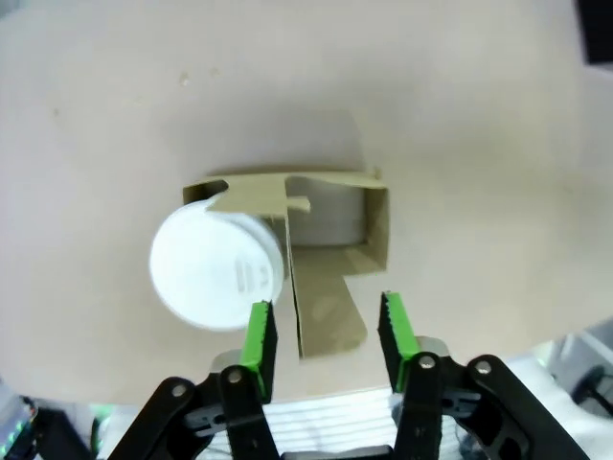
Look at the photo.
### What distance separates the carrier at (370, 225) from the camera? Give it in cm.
The camera is 38.4cm from the carrier at (370, 225).

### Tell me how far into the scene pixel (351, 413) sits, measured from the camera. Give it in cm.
I'd say 64.2cm.

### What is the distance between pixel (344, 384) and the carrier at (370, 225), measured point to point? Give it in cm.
roughly 23.1cm

